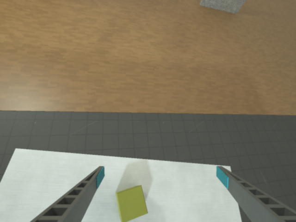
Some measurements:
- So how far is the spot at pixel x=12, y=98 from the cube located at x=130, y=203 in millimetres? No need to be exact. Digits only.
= 1040
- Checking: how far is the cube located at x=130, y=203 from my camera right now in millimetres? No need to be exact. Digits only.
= 205
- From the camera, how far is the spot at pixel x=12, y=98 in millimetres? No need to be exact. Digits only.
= 876
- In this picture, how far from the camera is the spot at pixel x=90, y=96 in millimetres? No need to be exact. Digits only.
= 1004
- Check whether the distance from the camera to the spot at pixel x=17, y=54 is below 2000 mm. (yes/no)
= Yes.
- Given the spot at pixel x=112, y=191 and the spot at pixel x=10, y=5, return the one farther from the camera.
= spot at pixel x=10, y=5
